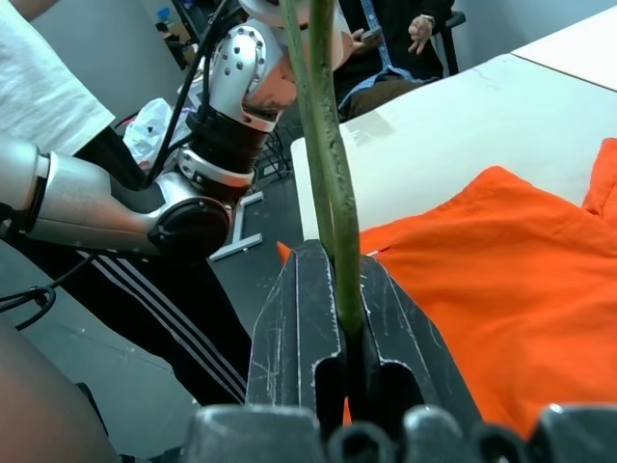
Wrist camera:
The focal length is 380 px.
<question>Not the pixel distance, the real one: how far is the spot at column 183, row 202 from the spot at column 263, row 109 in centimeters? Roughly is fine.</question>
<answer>10cm</answer>
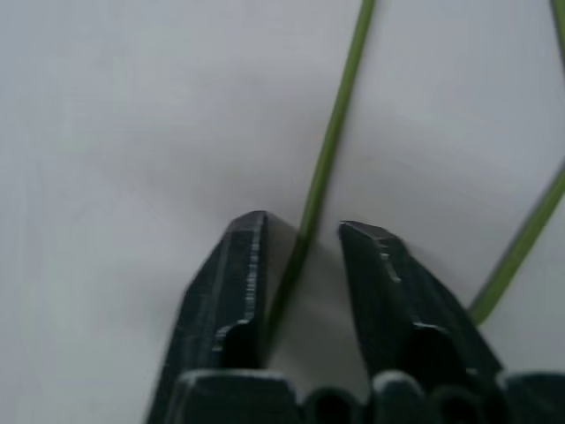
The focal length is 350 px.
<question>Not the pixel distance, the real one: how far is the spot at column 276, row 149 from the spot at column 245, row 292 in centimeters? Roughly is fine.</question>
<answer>6cm</answer>
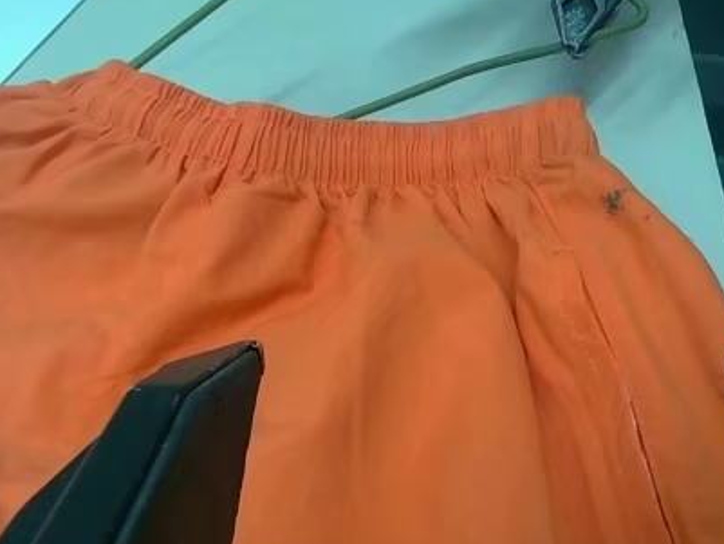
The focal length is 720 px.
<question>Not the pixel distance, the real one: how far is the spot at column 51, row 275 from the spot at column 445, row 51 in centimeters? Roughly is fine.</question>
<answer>22cm</answer>
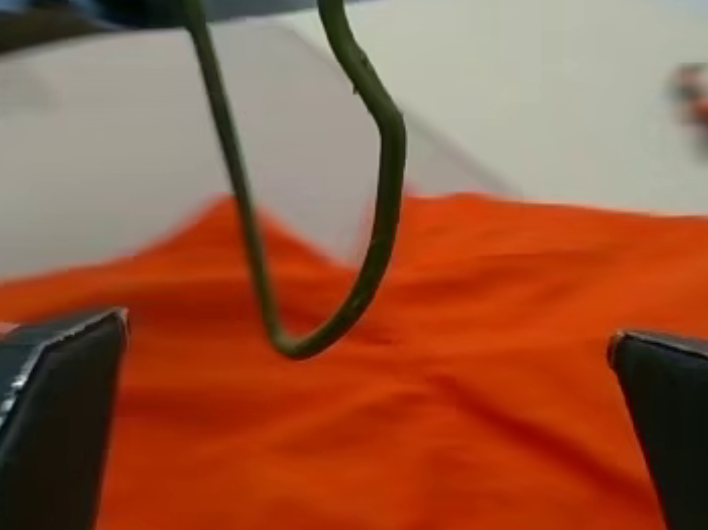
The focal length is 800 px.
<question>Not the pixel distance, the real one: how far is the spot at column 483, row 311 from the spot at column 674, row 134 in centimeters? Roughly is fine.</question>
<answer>28cm</answer>
